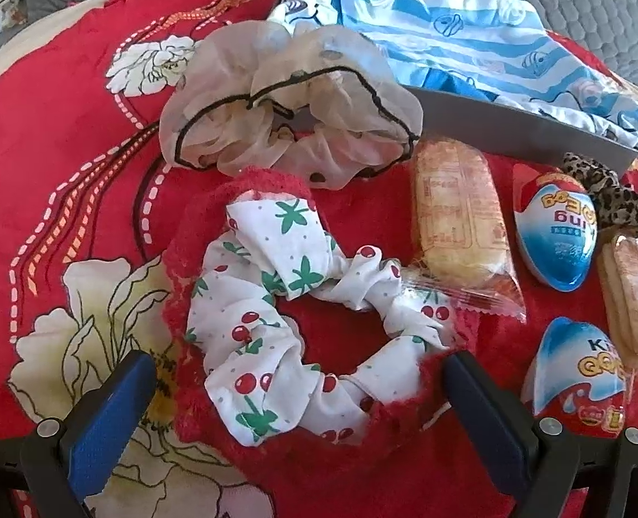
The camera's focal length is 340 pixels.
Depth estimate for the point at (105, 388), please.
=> ~7.6 centimeters.
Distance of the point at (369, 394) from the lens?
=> ~8.7 centimeters.
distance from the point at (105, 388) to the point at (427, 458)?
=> ~9.8 centimeters.
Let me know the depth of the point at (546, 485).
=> ~4.7 centimeters.
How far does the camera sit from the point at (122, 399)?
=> ~7.7 centimeters.
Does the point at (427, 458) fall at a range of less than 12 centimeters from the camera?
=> Yes.
